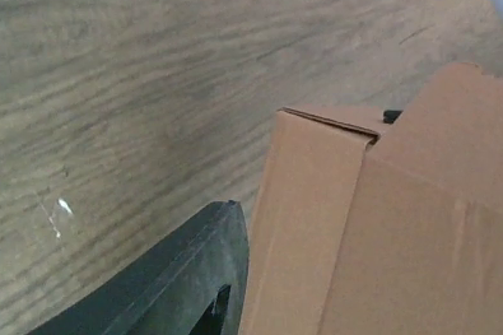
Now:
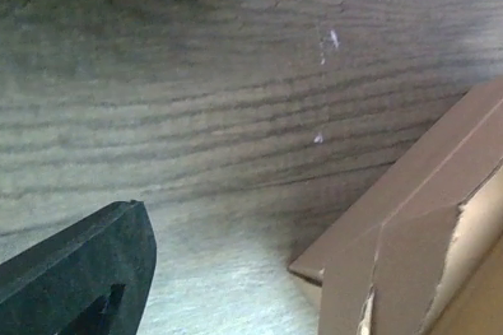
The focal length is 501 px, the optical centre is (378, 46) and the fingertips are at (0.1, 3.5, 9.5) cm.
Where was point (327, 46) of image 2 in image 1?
[59, 217]
